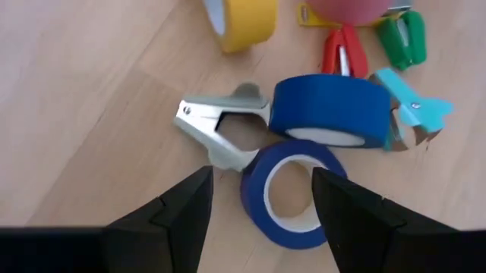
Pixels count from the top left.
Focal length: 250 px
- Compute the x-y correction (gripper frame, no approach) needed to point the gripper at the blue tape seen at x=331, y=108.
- 0.030 meters right and 0.028 meters up
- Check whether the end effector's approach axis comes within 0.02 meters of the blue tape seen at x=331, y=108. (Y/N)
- N
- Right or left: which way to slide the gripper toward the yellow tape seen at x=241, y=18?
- left
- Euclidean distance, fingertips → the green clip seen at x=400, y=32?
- approximately 0.153 meters
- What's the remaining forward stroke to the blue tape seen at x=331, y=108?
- approximately 0.015 meters
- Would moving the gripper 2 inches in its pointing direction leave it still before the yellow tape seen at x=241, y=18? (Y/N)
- N
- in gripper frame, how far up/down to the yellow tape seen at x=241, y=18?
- 0.068 meters up
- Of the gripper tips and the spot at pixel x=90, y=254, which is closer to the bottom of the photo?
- the spot at pixel x=90, y=254
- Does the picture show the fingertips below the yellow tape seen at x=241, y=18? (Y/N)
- Y
